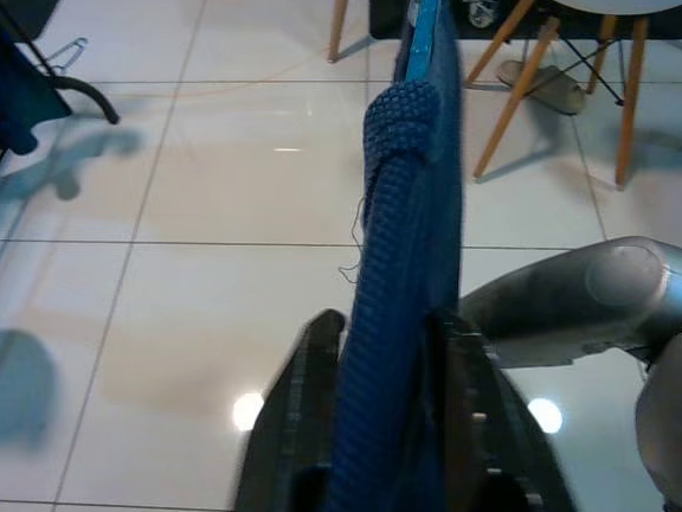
Operator: Guess how far the navy fabric at x=391, y=333 is from the lens. I need it in millimeters. Answer in JSON.
Robot: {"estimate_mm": 77}
Operator: is the surface at x=326, y=472 behind the surface at x=58, y=165 depth-wise
Answer in JSON.
Robot: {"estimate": false}
Operator: Out of the surface at x=29, y=299 and the surface at x=676, y=261, which is closer in? Answer in JSON.
Robot: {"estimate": "surface at x=676, y=261"}
Operator: How far off is the surface at x=83, y=230 from whoever took this picture, in millimeters? Answer in JSON.
Robot: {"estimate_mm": 1125}
Operator: How far is it from the navy fabric at x=391, y=333 over to the surface at x=58, y=165, in millimeters? Answer in JSON.
Robot: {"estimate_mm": 1382}
Operator: I'd like the distance from the camera to the surface at x=628, y=89. I need it in millimeters. Answer in JSON.
Robot: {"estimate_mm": 1004}
Operator: How far is the surface at x=628, y=89 located from the surface at x=29, y=299, in millimeters? Answer in JSON.
Robot: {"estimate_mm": 1371}
